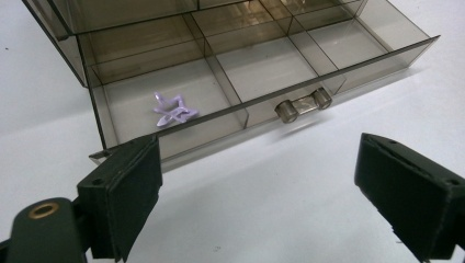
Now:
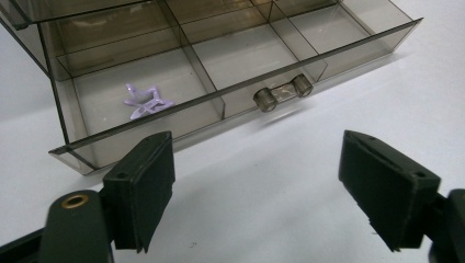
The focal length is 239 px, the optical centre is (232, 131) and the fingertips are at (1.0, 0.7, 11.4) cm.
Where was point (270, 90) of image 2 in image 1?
[291, 102]
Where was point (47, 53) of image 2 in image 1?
[83, 62]
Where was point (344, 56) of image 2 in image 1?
[362, 71]
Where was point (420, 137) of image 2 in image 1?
[436, 151]
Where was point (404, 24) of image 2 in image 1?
[420, 42]
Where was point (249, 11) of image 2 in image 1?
[270, 25]
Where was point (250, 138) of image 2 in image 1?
[271, 147]
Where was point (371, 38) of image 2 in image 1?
[388, 55]
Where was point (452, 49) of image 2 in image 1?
out of view
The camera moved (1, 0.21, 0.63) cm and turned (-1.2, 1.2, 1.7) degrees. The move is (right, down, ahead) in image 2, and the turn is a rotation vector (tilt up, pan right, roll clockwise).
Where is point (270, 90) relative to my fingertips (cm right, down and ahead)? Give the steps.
In image 1: (291, 102)
Lens distortion: small
With the camera's turn undone = (291, 102) rotated by (1.2, -1.2, -1.7) degrees = (285, 95)
Shift in x = 285 - 270 = 15 px
Pixels from centre = 285 - 232 = 53 px
Depth = (focal length × move right - pixels from centre × move ahead) / shift = (239 × 1 - 53 × 0.63) / 15 = (239 - 33.39) / 15 = 205.61 / 15 = 13.7 cm
Right of the camera = (x - centre x) × depth / focal length = (270 - 232) × 13.7 / 239 = 2.2 cm
Down from the camera = (y - centre y) × depth / focal length = (90 - 131) × 13.7 / 239 = -2.4 cm
From the fingertips = (right, down, depth) - fingertips = (2.2, -2.4, 13.7) - (1.0, 0.7, 11.4) = (1.2, -3.1, 2.3) cm
Would the fingertips close on that exact spot? no
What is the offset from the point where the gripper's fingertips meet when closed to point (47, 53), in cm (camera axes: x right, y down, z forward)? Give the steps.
In image 1: (83, 62)
Lens distortion: small
With the camera's turn undone = (83, 62) rotated by (1.2, -1.2, -1.7) degrees = (73, 60)
Shift in x = 73 - 47 = 26 px
Pixels from centre = 73 - 232 = -159 px
Depth = (focal length × move right - pixels from centre × move ahead) / shift = (239 × 1 - (-159) × 0.63) / 26 = (239 - (-100.17)) / 26 = 339.17 / 26 = 13.0 cm
Right of the camera = (x - centre x) × depth / focal length = (47 - 232) × 13.0 / 239 = -10.1 cm
Down from the camera = (y - centre y) × depth / focal length = (53 - 131) × 13.0 / 239 = -4.2 cm
From the fingertips = (right, down, depth) - fingertips = (-10.1, -4.2, 13.0) - (1.0, 0.7, 11.4) = (-11.1, -4.9, 1.6) cm
Would the fingertips close on that exact spot? no
